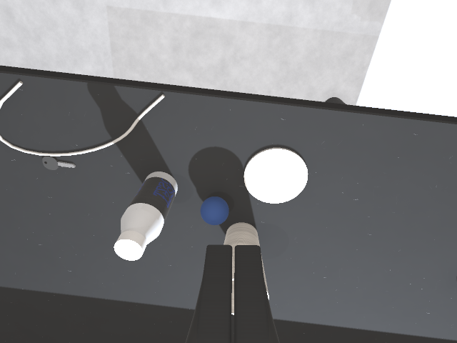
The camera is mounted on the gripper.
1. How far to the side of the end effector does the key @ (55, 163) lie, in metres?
For the key @ (55, 163): 0.247 m left.
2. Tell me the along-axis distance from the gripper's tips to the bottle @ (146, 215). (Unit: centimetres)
Around 18.0 cm forward.
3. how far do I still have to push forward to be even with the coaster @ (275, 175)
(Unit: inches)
Something like 10.3 in.
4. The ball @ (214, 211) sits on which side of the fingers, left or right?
Hmm, left.
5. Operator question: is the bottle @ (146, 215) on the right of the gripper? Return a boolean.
False
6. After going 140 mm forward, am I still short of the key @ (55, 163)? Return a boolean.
True
